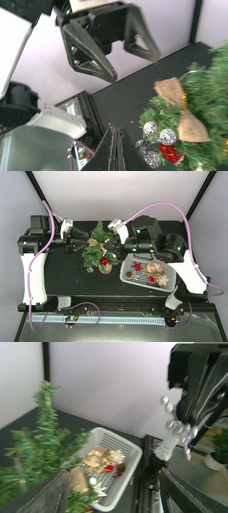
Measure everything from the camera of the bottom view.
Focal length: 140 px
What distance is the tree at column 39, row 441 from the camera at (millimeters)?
150mm
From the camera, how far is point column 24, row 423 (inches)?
30.4in
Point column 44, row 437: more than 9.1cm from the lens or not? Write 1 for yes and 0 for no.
1
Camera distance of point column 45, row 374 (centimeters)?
86.9cm
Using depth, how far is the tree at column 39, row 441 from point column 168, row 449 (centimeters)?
50.6cm
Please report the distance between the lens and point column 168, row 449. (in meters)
0.554m
